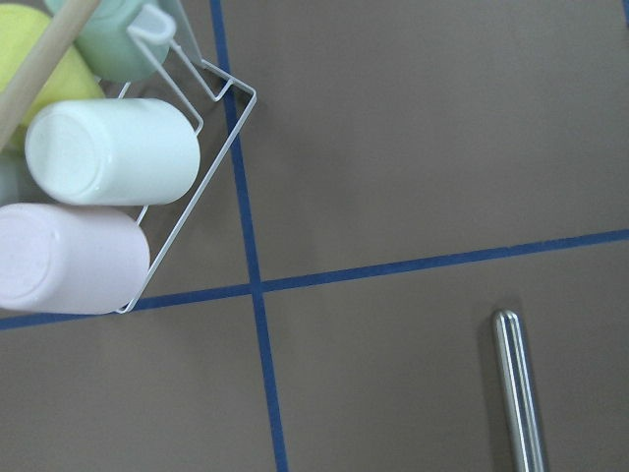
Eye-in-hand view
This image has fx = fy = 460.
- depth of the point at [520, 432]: 16 inches
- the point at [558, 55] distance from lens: 17 inches
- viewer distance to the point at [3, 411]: 15 inches
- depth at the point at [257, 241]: 16 inches
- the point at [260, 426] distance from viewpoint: 16 inches
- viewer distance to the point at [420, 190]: 17 inches
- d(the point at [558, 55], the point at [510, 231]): 7 inches
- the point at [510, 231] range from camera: 17 inches
